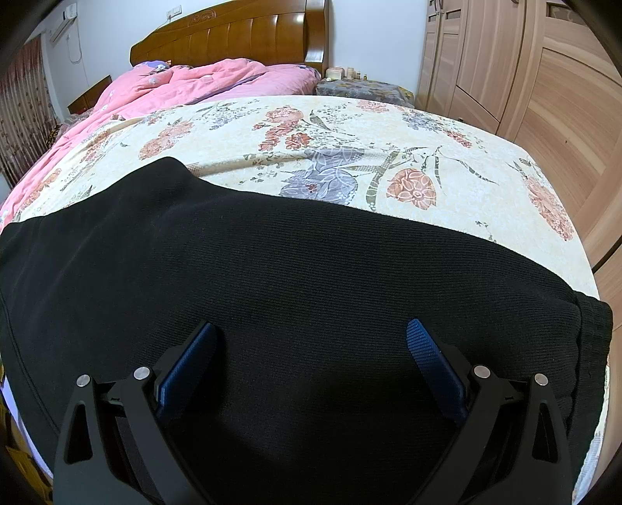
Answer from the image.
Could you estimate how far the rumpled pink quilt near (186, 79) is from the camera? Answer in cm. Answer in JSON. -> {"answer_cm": 93.4}
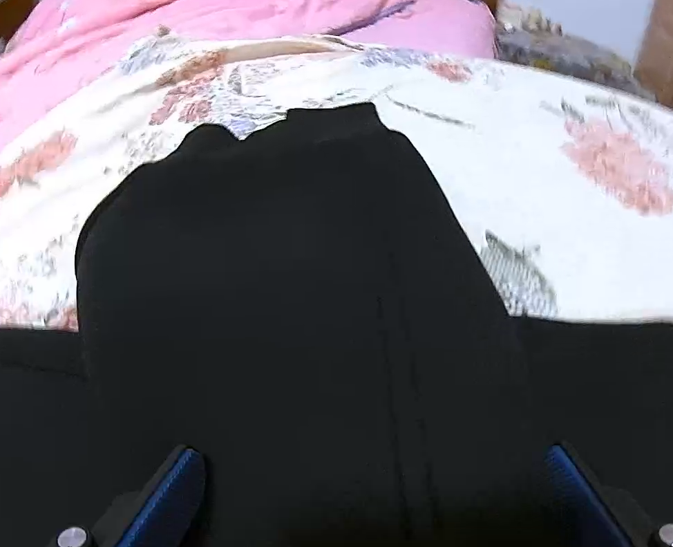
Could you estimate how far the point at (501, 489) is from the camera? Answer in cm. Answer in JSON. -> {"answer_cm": 9.6}
